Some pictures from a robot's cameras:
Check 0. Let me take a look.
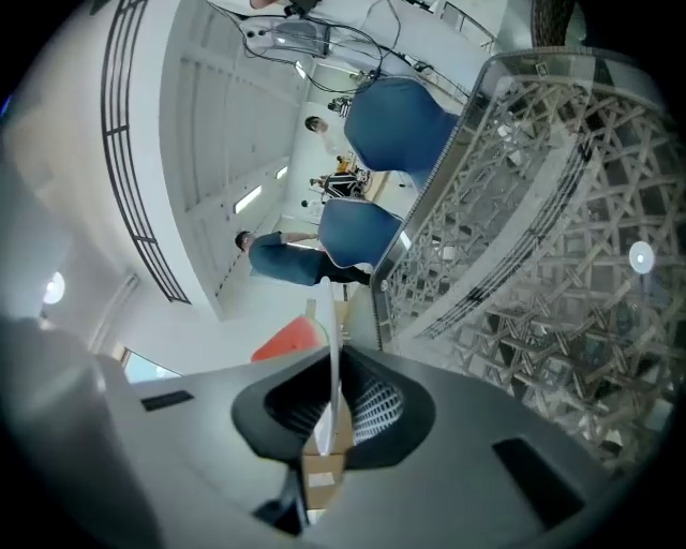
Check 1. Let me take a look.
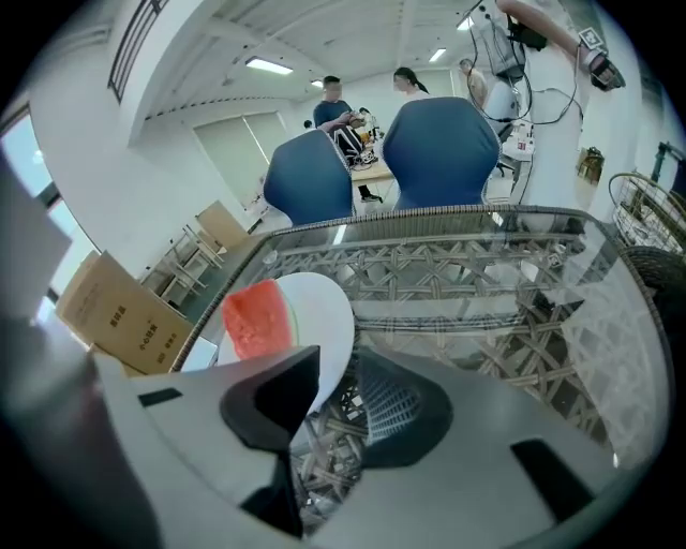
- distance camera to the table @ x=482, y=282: 0.13 m
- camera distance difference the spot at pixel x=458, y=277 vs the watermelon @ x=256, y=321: 0.03 m
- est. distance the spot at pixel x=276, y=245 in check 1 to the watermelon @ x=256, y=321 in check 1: 0.22 m
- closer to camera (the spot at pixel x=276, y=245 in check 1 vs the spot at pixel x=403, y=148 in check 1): The spot at pixel x=276, y=245 in check 1
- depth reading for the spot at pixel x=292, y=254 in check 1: 0.28 m
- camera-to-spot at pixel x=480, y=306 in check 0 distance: 0.17 m
